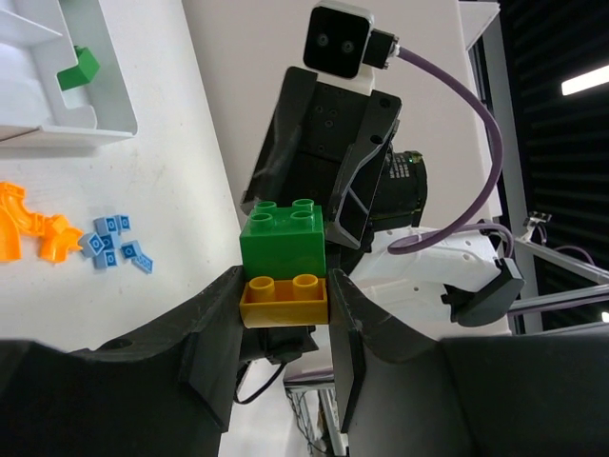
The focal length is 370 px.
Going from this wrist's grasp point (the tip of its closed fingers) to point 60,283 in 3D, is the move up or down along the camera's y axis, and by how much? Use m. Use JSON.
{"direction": "down", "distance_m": 0.023}

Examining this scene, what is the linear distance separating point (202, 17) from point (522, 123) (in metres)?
3.522

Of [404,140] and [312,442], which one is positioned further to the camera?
[312,442]

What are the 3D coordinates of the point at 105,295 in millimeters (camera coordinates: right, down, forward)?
(-184, 56, 337)

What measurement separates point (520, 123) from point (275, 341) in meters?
3.746

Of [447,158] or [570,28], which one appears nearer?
[447,158]

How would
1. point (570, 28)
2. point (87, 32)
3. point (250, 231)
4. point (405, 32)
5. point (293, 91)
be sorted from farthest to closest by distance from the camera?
1. point (570, 28)
2. point (405, 32)
3. point (87, 32)
4. point (293, 91)
5. point (250, 231)

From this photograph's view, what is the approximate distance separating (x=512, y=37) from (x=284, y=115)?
397.1 centimetres

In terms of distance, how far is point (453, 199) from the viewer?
0.816m

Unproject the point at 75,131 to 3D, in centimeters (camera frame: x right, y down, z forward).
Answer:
(-17.4, -7.7, 27.7)

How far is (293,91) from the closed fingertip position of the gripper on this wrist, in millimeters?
136

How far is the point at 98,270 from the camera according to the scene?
33.5 centimetres

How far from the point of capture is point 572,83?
2642 mm

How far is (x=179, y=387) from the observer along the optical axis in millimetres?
66

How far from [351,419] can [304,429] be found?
3.209 feet

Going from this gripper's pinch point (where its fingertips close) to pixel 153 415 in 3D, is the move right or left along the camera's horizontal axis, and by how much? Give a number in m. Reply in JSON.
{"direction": "left", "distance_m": 0.018}

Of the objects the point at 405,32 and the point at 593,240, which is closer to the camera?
the point at 405,32

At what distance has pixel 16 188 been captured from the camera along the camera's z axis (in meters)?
0.261

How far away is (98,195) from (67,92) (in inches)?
3.80

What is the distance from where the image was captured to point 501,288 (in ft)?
1.427

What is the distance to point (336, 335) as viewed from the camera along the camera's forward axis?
108 mm

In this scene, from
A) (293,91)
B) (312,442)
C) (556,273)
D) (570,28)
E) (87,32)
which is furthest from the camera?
(556,273)

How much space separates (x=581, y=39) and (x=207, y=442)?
3.573 meters

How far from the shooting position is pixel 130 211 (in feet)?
1.332

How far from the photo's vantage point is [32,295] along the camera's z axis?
0.263m

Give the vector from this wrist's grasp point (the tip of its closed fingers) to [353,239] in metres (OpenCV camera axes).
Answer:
(0.034, -0.013, 0.077)

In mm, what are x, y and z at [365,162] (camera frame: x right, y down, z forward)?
(34, -41, 214)
